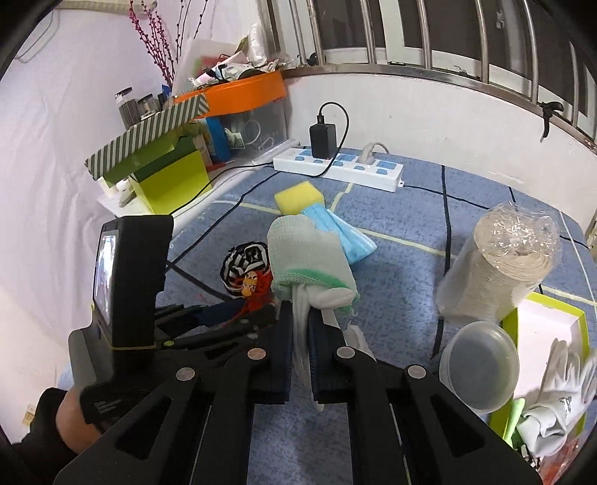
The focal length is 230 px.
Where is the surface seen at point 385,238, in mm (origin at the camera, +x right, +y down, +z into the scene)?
(113, -16, 278)

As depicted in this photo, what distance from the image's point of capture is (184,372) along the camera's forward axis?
65mm

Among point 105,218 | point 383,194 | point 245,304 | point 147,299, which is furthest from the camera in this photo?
point 105,218

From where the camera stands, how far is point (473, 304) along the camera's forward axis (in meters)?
0.141

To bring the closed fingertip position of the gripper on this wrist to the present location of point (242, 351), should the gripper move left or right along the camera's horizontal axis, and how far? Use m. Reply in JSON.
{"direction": "left", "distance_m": 0.022}

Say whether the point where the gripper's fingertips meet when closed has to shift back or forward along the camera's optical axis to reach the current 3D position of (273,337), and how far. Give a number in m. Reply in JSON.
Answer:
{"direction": "back", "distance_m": 0.039}

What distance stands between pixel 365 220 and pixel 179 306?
0.831 feet

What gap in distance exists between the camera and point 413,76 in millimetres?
361

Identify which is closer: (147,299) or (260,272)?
(147,299)

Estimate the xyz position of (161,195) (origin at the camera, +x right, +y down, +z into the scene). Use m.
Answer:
(-0.266, -0.108, 0.385)

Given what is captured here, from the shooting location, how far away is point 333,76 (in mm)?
464

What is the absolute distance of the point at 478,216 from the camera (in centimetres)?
28.3

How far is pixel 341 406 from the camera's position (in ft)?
0.496

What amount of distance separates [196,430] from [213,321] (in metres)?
0.144

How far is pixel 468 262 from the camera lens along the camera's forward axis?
13.6 centimetres

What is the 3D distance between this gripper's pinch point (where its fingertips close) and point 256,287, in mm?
108

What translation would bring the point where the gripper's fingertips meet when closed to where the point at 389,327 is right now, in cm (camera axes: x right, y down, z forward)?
(8.6, 3.6, 6.6)

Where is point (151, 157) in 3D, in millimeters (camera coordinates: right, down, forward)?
(-247, -156, 308)

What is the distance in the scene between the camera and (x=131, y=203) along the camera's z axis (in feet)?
1.737

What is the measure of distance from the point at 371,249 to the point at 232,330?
0.570ft

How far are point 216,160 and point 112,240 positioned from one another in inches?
21.68

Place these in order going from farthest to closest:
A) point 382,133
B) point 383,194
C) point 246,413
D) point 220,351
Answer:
1. point 382,133
2. point 383,194
3. point 220,351
4. point 246,413

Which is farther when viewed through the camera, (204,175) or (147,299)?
(204,175)

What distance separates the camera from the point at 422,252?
25.1 centimetres

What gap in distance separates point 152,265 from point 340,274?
9.3 cm

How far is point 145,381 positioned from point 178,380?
0.132 ft

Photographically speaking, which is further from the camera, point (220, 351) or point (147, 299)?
point (220, 351)
